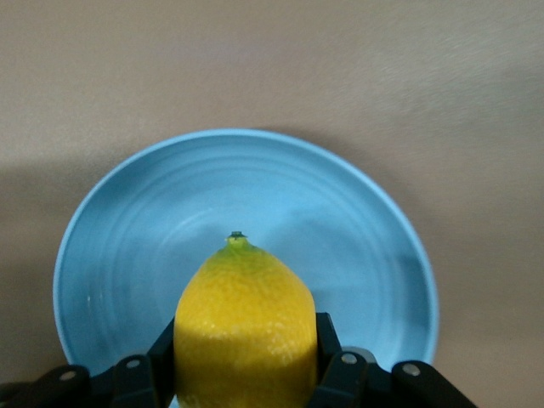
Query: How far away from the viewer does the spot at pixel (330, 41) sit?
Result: 0.160 m
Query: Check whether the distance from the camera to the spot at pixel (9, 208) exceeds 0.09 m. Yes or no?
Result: yes
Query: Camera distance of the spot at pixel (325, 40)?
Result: 0.160 m
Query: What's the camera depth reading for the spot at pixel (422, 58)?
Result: 0.158 m
